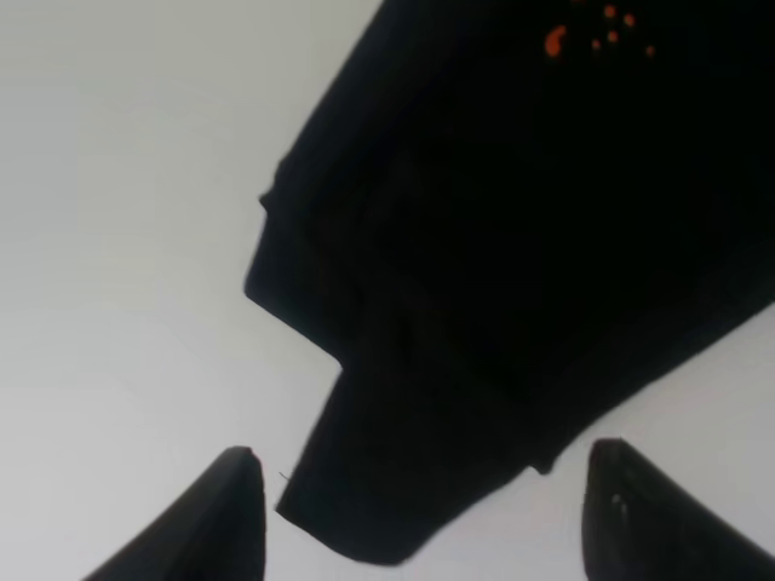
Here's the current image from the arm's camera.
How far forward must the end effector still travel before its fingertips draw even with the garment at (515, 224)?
Looks like 10.9 centimetres.

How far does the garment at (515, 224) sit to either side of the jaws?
Around 3.4 centimetres to the right.

